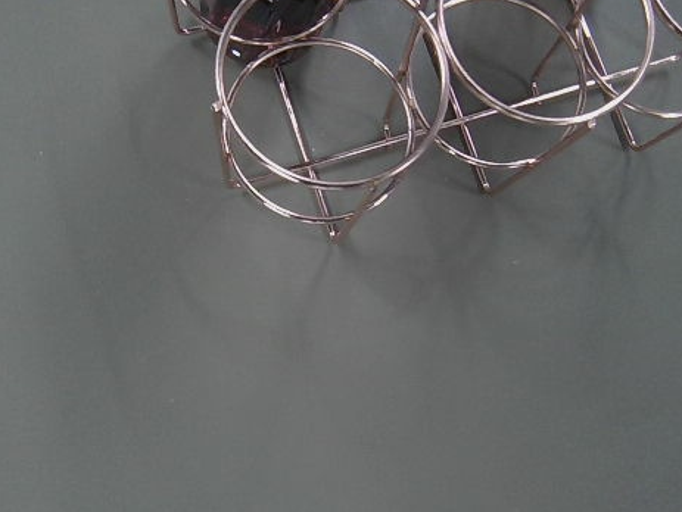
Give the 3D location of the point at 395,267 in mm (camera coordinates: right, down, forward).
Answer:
(29, 6, 364)

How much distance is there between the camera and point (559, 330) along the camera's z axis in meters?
0.369

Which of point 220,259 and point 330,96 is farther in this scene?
point 330,96

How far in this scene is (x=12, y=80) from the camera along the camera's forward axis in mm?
355

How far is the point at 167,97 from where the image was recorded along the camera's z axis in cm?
36.4

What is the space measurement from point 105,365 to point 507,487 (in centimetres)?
21.3

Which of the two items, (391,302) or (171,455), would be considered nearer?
(171,455)

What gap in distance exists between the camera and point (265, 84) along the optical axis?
373 mm

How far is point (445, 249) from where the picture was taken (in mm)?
369

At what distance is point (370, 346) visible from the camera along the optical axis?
0.355 meters

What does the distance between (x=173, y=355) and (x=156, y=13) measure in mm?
184

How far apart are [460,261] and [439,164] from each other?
0.054 metres

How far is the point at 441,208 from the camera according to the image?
0.373 metres

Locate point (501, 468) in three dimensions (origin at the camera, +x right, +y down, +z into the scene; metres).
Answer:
(0.082, 0.110, 0.353)

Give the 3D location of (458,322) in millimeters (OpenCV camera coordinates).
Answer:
(62, 35, 363)

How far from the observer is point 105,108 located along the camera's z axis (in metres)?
0.359

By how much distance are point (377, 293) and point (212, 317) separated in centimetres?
8.6

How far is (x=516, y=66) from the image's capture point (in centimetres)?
39.2

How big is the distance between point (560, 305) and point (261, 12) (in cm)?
21.4

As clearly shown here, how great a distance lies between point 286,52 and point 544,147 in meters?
0.151

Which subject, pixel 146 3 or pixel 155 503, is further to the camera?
pixel 146 3
